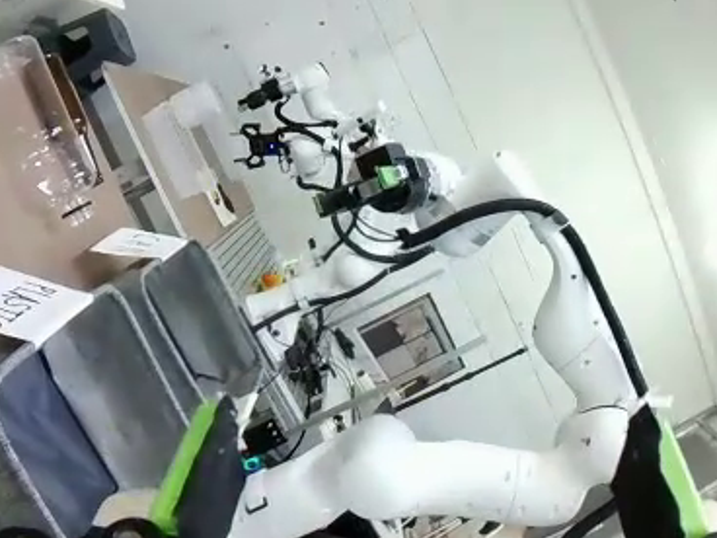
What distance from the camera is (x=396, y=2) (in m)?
3.755

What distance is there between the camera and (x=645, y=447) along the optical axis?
122mm

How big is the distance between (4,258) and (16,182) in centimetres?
12.7

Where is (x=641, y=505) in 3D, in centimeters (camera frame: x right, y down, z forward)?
(5.2, 4.4, 11.8)

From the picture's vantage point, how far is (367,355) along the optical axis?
122.88 inches

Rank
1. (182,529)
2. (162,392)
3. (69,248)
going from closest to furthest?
1. (182,529)
2. (162,392)
3. (69,248)

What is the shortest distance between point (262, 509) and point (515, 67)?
132.96 inches

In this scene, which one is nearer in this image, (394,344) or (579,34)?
(394,344)

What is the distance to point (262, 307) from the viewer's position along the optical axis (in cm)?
212.2

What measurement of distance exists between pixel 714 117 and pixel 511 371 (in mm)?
1817

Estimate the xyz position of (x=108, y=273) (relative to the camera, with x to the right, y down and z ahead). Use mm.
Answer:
(-329, 7, 890)

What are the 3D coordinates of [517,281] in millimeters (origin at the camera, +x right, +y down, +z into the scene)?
(895, 73, 3922)

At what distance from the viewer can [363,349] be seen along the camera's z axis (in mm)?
3121

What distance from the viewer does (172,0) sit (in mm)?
3745

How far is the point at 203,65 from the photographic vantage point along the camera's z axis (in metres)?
3.820

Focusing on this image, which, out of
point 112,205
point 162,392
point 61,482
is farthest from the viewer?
point 112,205

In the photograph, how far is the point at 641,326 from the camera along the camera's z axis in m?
4.005

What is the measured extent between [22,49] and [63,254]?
0.316m

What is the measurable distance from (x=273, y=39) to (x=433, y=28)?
89.6cm

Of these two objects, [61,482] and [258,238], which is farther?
[258,238]

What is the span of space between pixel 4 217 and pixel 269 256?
1.992 meters

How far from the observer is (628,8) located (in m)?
3.350

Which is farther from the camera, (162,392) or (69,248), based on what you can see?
(69,248)
